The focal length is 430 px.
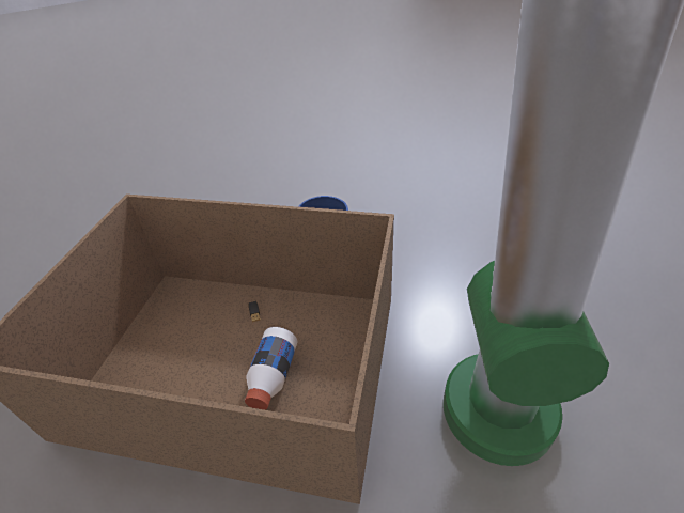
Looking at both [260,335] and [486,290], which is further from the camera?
[260,335]

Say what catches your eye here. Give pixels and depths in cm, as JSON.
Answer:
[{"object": "bottle", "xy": [269, 367], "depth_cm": 54.1}]

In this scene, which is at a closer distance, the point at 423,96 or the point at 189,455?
the point at 189,455

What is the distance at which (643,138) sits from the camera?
3.333ft

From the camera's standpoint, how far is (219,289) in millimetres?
715

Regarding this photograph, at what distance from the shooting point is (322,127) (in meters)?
1.15

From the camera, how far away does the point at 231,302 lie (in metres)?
0.69

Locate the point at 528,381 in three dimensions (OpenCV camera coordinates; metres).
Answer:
(0.168, 0.112, 0.386)

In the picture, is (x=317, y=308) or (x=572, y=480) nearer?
(x=572, y=480)

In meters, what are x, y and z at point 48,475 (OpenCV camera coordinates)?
(-0.347, 0.259, 0.506)

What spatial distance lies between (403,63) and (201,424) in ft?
4.62

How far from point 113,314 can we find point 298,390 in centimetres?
30.0

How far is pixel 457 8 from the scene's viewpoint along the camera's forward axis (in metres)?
2.01

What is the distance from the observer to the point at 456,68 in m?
1.42

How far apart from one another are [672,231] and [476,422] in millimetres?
570

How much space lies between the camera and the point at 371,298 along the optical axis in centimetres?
67.9

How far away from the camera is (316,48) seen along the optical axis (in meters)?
1.67

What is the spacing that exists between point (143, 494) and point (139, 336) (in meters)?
0.24
